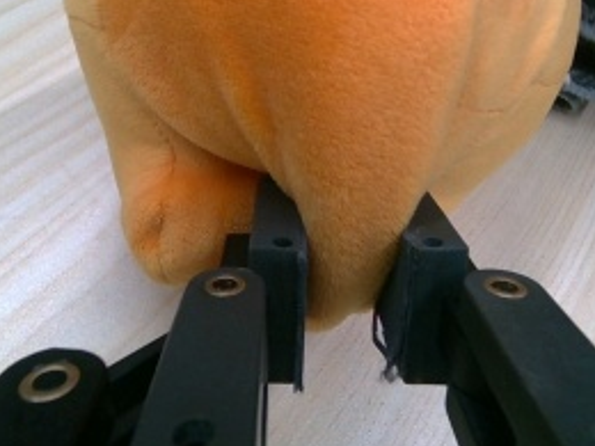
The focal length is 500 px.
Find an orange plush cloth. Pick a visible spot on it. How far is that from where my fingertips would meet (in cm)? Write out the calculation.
Where the fingertips would meet: at (337, 194), depth ≈ 11.2 cm
Orange plush cloth: at (328, 49), depth ≈ 7.1 cm
Forward = object depth − fingertip depth = 7.1 − 11.2 = -4.1 cm
Right of the fingertips ≈ -0.5 cm
Down from the fingertips ≈ -2.2 cm
Straight-line distance = √(forward² + right² + down²) = √((-4.1)² + (-0.5)² + (-2.2)²) = 4.7 cm
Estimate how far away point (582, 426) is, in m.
0.048
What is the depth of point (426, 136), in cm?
7.7
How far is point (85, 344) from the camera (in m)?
0.131
